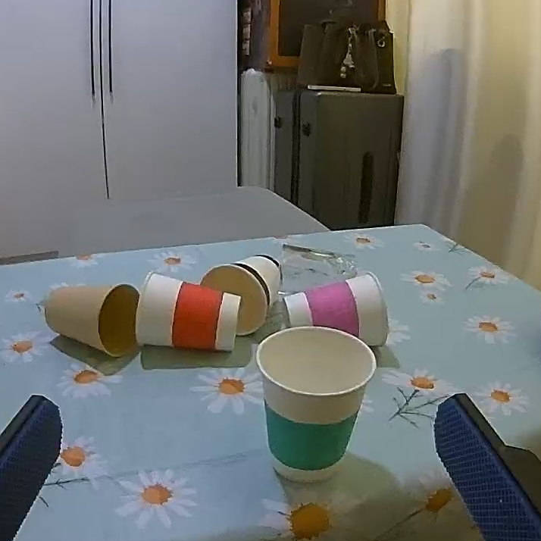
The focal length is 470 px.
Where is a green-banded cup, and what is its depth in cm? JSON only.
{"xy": [314, 404], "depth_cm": 25.9}
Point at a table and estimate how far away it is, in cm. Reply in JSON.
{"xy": [172, 529], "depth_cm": 26.0}
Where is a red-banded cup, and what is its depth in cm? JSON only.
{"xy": [189, 311], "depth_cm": 42.4}
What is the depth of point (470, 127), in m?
1.095
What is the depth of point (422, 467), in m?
0.306
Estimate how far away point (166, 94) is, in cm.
159.2
